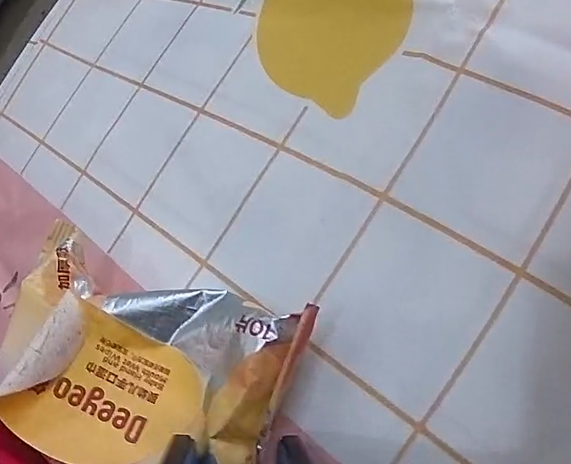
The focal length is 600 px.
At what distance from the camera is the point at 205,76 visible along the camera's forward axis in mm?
246

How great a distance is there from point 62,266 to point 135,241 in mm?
38

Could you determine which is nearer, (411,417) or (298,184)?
(411,417)

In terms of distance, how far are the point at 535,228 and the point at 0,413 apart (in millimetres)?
161

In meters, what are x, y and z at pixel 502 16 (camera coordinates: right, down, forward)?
(0.072, -0.073, 0.181)

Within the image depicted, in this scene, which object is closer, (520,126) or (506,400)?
(506,400)

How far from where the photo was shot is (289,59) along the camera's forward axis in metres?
0.223

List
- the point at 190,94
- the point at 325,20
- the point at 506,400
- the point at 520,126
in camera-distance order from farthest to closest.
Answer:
the point at 190,94 > the point at 325,20 > the point at 520,126 > the point at 506,400

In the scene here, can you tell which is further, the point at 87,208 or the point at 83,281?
the point at 87,208

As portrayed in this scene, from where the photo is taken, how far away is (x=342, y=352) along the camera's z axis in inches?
6.62

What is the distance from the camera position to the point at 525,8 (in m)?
0.178

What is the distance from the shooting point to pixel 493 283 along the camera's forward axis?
153mm

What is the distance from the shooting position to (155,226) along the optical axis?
0.747 feet

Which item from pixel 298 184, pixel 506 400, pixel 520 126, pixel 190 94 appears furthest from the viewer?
pixel 190 94

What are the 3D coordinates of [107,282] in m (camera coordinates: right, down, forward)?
(-0.070, 0.019, 0.229)

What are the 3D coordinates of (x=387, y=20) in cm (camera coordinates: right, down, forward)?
(3.7, -7.7, 20.6)

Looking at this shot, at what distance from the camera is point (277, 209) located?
200mm

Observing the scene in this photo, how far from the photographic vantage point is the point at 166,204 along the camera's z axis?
229mm

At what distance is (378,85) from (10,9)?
34.7 cm

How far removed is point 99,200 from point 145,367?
112mm

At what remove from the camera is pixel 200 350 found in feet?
0.523

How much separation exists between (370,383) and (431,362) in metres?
0.018

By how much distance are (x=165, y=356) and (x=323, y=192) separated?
72 mm
